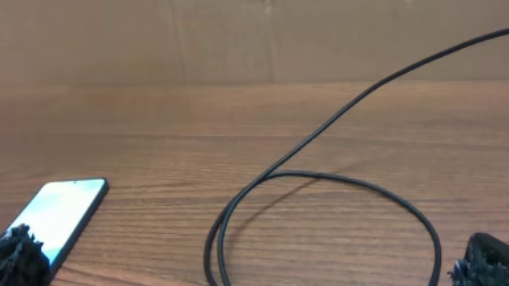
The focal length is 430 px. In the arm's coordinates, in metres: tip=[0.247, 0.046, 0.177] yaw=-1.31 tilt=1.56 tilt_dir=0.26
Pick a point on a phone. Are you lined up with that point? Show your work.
Phone: pixel (56, 214)
Spot straight below the gripper: below the image
Gap right in the image ≈ -0.221 m
Gap up in the image ≈ 0.259 m
Image right, in the arm's axes = (cos(yaw), sin(yaw)) = (cos(-1.31), sin(-1.31)) = (0.258, -0.966)
Image up, in the arm's axes = (-sin(yaw), cos(yaw)) = (0.966, 0.258)
Move = gap right · image right + gap up · image up = -0.221 · (0.258, -0.966) + 0.259 · (0.966, 0.258) = (0.193, 0.280) m
Target = tip + move = (0.247, 0.046) + (0.193, 0.280) = (0.440, 0.326) m
Length of the move = √(0.193² + 0.280²) = 0.340 m
Lined up (within 0.02 m)? 0.340 ≥ 0.02, so no
